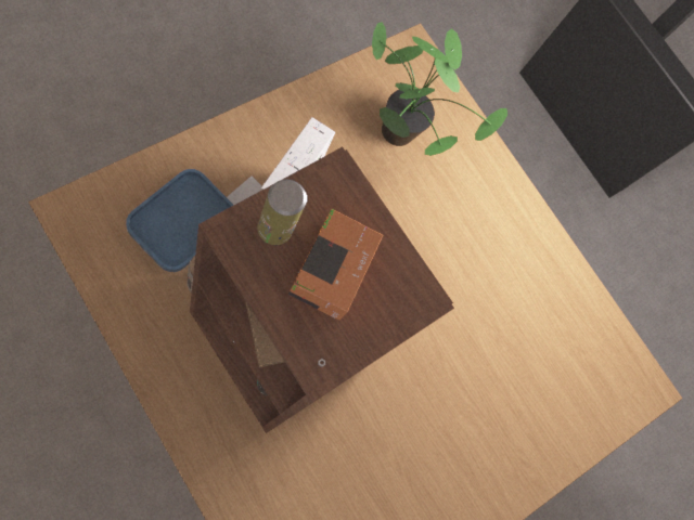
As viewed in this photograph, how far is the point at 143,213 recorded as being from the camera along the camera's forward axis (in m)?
1.655

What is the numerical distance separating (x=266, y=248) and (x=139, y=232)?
635mm

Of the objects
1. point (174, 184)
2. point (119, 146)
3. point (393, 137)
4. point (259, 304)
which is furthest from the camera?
point (119, 146)

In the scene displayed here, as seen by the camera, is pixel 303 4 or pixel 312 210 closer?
pixel 312 210

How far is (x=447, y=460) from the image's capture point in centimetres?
164.8

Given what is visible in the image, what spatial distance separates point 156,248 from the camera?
64.49 inches

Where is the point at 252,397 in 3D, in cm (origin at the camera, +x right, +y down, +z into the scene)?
(-20.4, 29.4, 157.5)

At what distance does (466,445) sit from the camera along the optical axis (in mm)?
1669

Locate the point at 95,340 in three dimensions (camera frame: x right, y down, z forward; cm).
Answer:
(-77.5, 24.9, 224.5)

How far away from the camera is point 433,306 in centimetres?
114.2

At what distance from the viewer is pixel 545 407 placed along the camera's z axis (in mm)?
1739

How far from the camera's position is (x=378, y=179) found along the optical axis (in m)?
1.822

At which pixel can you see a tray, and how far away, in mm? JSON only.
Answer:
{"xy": [176, 218], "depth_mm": 1670}

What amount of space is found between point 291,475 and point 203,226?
27.35 inches

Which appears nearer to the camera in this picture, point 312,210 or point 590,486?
point 312,210

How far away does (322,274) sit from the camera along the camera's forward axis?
1058 mm

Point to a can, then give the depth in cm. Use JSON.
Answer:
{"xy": [281, 211], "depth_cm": 99.0}

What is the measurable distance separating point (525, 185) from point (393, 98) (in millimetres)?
421

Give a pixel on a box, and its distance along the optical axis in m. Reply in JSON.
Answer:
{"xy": [335, 264], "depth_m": 1.067}

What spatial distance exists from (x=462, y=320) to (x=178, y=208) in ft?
2.342
